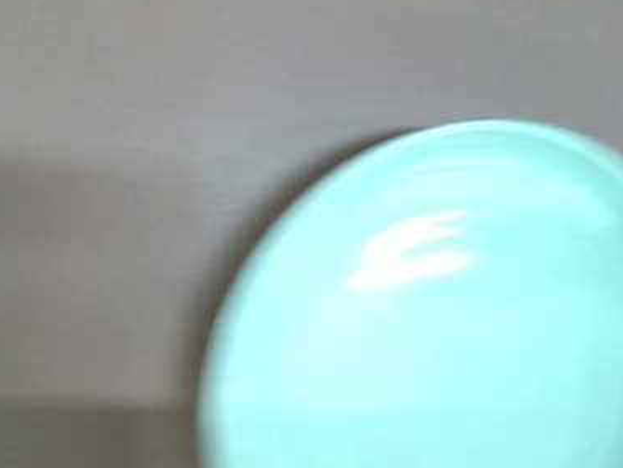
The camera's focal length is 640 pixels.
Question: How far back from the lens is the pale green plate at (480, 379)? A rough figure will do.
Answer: Its depth is about 25 cm.

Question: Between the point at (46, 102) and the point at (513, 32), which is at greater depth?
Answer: The point at (513, 32) is deeper.

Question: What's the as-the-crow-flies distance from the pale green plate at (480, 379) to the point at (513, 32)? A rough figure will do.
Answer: Close to 13 cm.

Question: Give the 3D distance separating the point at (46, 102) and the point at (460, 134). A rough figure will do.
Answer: 14 cm

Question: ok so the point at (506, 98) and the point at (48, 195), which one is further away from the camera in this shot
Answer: the point at (506, 98)

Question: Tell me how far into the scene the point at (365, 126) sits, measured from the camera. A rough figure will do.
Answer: Its depth is about 23 cm.

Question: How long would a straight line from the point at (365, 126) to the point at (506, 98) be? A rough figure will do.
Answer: Close to 6 cm.

